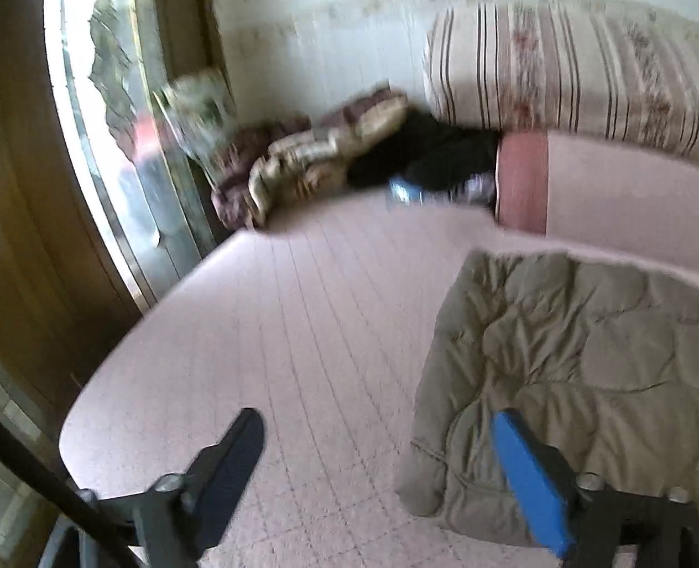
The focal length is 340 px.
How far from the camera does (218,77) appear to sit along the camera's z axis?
888 millimetres

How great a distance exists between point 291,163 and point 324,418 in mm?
629

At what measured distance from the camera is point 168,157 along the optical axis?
0.891 meters

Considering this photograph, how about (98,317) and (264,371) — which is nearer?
(264,371)

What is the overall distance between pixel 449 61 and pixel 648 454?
764 mm

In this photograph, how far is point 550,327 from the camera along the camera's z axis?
275mm

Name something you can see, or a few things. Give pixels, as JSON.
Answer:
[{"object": "bright glazed door", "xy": [105, 133]}]

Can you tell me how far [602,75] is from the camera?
0.460m

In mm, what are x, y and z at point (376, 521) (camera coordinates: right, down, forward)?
(18, 188, 223)

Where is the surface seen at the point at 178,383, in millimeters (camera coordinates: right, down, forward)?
(-222, 121, 386)

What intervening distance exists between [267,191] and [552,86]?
0.650 metres

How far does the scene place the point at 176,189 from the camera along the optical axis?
94.5cm

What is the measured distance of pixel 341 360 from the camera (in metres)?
0.382

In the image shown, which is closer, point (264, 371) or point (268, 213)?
point (264, 371)

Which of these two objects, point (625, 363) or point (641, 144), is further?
point (641, 144)

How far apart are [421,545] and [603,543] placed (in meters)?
0.237

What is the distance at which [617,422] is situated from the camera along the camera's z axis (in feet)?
0.572

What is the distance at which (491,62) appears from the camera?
56.4cm
